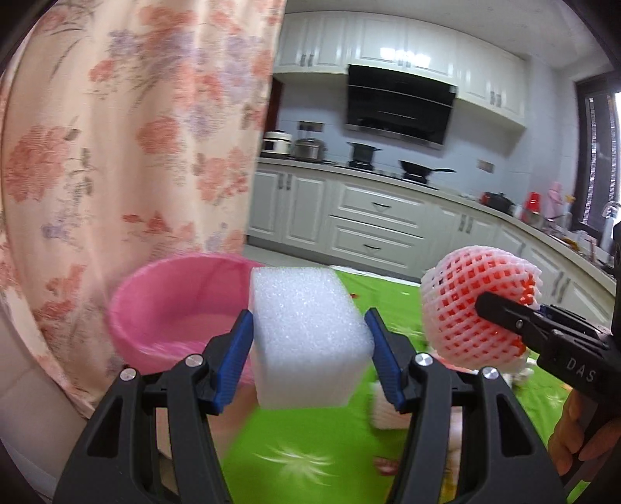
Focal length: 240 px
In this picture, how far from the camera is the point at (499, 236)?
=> About 1.35 m
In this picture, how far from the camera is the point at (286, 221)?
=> About 1.93 m
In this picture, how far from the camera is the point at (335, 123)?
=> About 2.02 m
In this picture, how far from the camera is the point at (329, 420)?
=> About 0.22 m
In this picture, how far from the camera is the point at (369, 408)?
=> About 0.24 m
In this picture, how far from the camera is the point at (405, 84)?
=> About 1.44 m
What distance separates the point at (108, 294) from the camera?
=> About 0.30 m
